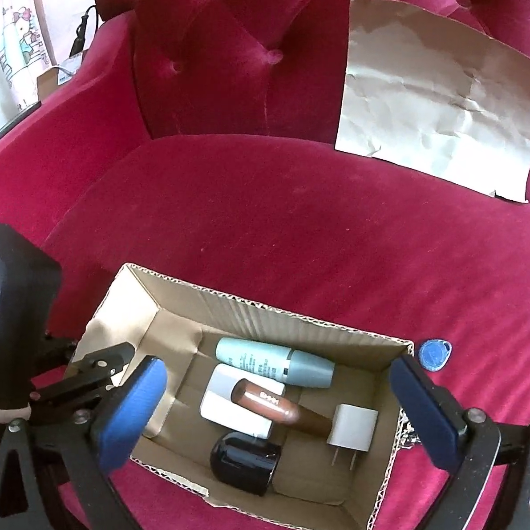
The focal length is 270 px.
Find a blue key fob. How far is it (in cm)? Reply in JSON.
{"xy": [434, 355], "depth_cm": 19.3}
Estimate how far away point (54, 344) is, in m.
0.142
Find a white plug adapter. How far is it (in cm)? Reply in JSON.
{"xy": [352, 428], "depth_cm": 15.2}
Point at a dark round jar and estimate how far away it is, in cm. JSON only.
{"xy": [245, 464], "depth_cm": 13.6}
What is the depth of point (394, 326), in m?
0.213
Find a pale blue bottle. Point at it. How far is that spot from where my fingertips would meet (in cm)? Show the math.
Where the fingertips would meet: pixel (283, 354), depth ~ 12.9 cm
Pale blue bottle: pixel (272, 362), depth ~ 18.1 cm
Ahead = object depth - fingertip depth = 18.1 - 12.9 = 5.2 cm
Right of the fingertips ~ -0.7 cm
Down from the fingertips ~ 2.0 cm
Total distance = sqrt(ahead**2 + right**2 + down**2) = sqrt(5.2**2 + (-0.7)**2 + 2.0**2) = 5.6 cm
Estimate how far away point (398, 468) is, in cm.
15.5
